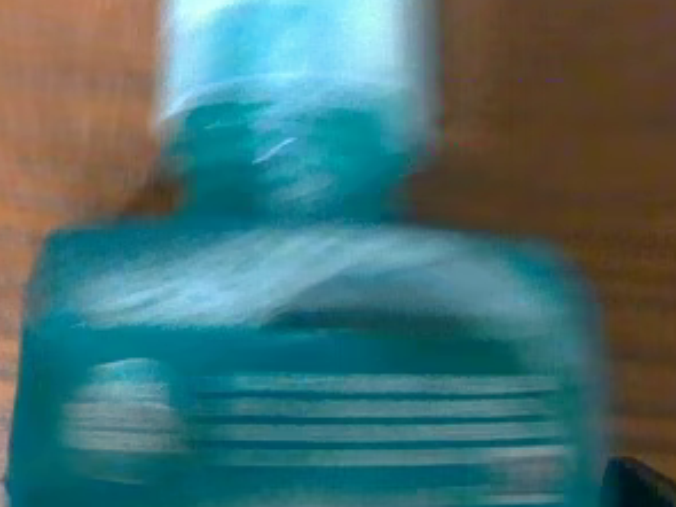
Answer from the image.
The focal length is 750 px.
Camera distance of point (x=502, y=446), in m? 0.078 m
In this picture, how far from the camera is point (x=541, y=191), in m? 0.118 m
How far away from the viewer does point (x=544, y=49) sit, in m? 0.121 m
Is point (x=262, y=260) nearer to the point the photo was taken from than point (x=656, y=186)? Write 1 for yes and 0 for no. 1
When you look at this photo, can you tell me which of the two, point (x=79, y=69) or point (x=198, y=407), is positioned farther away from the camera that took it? Point (x=79, y=69)
